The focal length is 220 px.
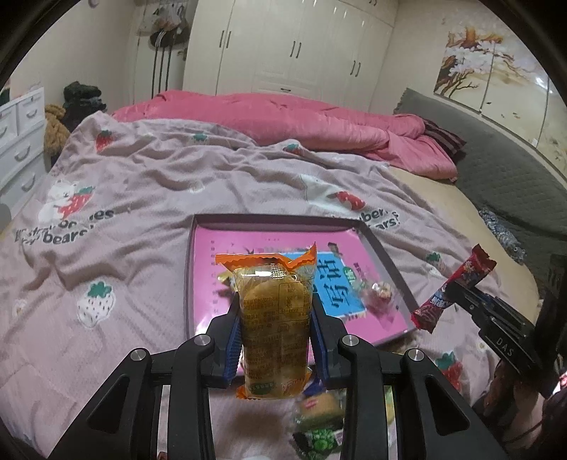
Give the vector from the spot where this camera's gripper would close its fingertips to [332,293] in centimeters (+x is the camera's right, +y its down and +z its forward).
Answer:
(7.3, 3.5, 16.0)

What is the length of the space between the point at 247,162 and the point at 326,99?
8.222ft

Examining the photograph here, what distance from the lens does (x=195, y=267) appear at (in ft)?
0.875

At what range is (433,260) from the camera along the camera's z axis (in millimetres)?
387

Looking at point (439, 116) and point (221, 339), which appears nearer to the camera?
point (221, 339)

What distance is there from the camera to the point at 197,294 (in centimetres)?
24.2

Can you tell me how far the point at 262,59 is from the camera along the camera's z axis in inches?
70.98

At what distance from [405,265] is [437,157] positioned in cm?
121.0

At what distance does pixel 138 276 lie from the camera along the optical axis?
240 millimetres

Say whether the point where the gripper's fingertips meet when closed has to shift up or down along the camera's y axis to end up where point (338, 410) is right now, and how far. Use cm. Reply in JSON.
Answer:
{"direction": "down", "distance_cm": 11.5}

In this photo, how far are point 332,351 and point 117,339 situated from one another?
0.730 ft

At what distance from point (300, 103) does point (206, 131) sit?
3.106 feet

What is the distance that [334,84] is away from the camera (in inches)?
84.32

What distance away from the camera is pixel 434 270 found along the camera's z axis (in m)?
0.377

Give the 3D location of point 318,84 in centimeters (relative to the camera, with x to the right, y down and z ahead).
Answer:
(47.4, -192.3, 212.8)

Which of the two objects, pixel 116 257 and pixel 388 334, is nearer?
pixel 116 257

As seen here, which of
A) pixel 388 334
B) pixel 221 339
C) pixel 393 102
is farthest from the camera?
pixel 393 102

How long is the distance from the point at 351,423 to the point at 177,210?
34.8 centimetres

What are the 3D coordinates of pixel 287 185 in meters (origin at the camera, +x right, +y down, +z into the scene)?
(0.017, -0.121, 0.456)

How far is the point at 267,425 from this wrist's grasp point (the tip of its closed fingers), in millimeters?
142

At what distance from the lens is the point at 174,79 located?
6.881 ft

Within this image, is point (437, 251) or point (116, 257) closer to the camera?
point (116, 257)

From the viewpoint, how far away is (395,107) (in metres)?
2.002

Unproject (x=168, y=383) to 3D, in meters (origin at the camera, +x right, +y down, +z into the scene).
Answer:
(-0.041, 0.052, 0.061)

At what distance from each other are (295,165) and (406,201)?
1.133 feet

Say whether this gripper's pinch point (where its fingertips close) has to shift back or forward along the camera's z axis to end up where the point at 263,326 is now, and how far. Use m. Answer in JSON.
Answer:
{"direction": "back", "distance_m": 0.035}

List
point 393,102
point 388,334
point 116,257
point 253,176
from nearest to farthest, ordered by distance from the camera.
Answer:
1. point 116,257
2. point 388,334
3. point 253,176
4. point 393,102
